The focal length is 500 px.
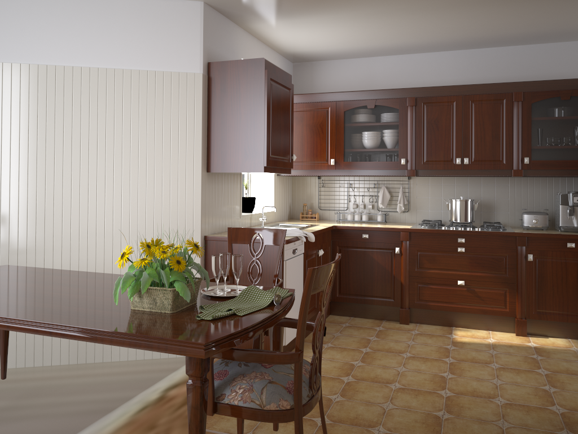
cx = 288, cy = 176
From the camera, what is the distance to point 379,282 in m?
4.33

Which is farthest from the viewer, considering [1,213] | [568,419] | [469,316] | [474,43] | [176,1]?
[474,43]

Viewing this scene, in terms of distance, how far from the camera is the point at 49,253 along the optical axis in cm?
324

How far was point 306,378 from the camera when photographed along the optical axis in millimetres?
1608

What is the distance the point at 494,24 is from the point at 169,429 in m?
3.59

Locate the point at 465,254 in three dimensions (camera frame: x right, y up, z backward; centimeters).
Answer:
(145, -63, -410)

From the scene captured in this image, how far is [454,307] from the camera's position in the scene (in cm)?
412

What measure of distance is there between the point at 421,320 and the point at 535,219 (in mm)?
1256

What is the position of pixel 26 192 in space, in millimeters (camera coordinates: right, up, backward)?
(-1688, -103, -3213)

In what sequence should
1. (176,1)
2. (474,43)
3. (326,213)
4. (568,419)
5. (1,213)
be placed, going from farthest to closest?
(326,213), (474,43), (176,1), (1,213), (568,419)

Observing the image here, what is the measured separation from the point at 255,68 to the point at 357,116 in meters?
1.43

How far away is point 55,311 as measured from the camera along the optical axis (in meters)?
1.64

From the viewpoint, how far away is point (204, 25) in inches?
137

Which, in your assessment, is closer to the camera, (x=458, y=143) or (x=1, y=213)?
(x=1, y=213)

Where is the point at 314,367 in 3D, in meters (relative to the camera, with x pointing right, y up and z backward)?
(0.08, -0.61, -1.59)

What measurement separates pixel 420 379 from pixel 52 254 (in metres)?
2.45

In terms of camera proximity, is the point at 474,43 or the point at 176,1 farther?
the point at 474,43

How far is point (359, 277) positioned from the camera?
439 cm

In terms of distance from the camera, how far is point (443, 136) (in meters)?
4.28

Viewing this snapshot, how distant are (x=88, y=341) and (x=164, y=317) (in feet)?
0.75

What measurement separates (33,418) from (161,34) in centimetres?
240

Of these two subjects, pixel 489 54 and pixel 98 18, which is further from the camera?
pixel 489 54

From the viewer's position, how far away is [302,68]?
5.21 meters
